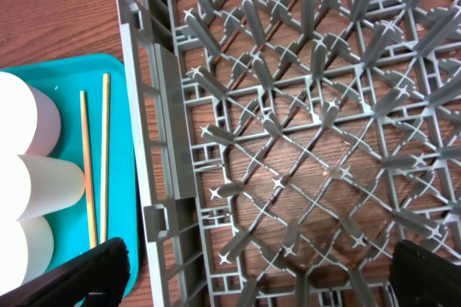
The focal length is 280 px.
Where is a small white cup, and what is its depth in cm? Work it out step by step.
Position in the image: (36, 187)
Opposite edges: (36, 156), (36, 217)
Apparent size = 217 − 156 = 61 px
Actual size ≈ 6.3 cm
Distance from the camera = focal length × actual size ÷ apparent size = 280 × 6.3 ÷ 61 = 28.9 cm
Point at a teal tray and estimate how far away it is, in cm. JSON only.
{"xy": [59, 77], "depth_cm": 36.9}
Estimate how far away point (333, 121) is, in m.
0.26
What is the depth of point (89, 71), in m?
0.36
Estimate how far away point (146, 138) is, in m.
0.24
